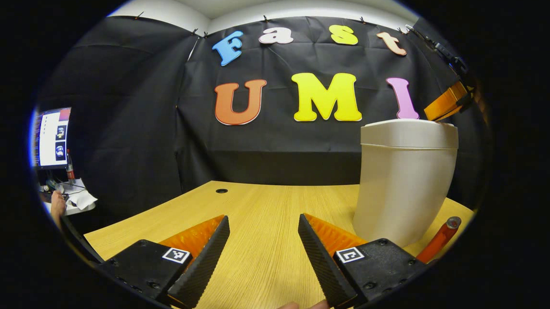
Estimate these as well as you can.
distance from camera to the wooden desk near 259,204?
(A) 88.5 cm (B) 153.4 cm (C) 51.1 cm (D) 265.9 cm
(C)
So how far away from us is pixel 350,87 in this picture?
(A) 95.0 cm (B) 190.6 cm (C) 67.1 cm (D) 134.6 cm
(C)
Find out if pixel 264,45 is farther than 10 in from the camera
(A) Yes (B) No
(A)
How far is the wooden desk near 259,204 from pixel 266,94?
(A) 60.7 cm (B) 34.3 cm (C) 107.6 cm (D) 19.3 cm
(A)
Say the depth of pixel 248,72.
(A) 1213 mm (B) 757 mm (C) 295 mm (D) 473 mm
(B)
